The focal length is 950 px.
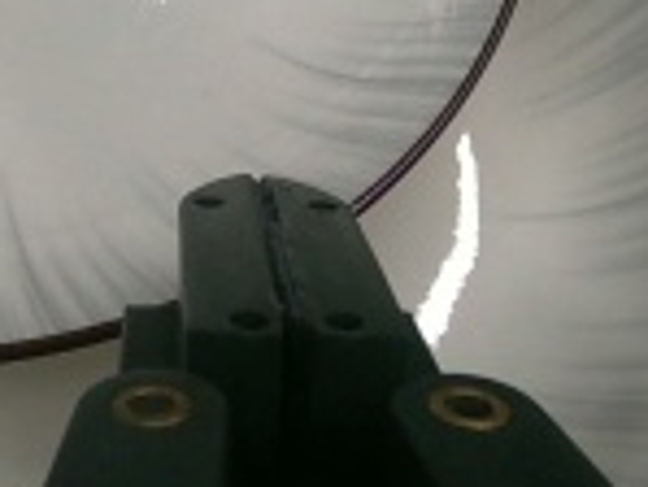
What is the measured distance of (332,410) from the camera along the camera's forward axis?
7.8 centimetres

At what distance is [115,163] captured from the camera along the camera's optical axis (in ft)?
0.528

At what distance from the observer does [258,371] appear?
7.8cm

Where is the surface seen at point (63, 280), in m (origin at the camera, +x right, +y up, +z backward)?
(-0.041, -0.006, -0.144)

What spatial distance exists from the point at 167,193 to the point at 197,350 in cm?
8.4

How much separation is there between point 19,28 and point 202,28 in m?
0.034

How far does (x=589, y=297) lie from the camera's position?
137 millimetres

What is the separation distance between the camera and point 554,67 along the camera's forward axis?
0.152m

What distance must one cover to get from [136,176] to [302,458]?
9.1cm

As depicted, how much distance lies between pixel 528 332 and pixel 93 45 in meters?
0.092

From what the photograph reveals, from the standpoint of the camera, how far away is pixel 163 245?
151mm

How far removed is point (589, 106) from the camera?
14.7 centimetres

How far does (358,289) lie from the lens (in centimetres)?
8.6

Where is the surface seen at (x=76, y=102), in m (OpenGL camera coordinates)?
(-0.045, 0.025, -0.165)

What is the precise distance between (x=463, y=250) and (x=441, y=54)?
0.034m

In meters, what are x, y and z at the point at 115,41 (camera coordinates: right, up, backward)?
(-0.039, 0.038, -0.173)

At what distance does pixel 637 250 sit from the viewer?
5.30 inches

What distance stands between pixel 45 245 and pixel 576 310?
0.081 metres
